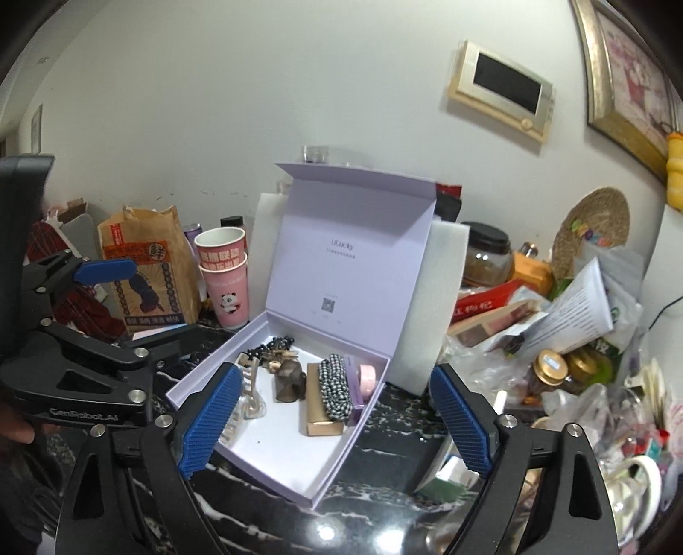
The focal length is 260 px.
[request] In this picture, how far from the camera is the black-and-white checked scrunchie seen at (335, 394)?
[reply] About 294mm from the camera.
[request] Across, is the black-and-white checked scrunchie seen at (335, 394) bigger than 20mm? (Y/N)
[reply] Y
